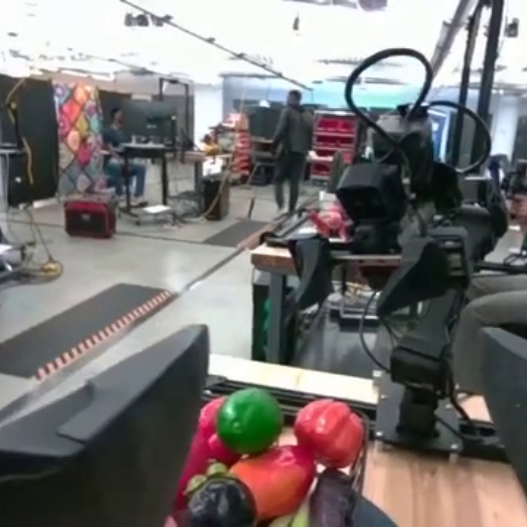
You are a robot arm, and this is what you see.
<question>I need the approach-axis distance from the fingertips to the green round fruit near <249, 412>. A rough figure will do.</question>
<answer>Roughly 12 inches.</answer>
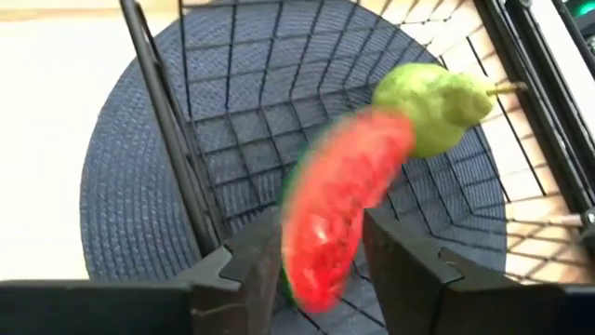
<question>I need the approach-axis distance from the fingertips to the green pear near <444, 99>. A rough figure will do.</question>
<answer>Roughly 5 inches.</answer>
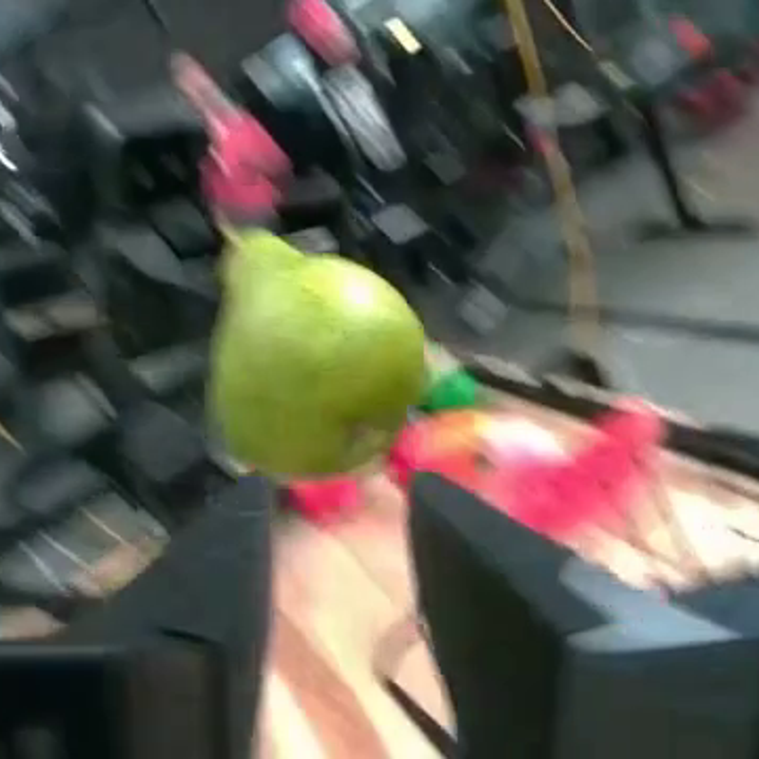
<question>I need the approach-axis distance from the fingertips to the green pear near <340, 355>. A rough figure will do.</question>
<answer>Roughly 4 inches.</answer>
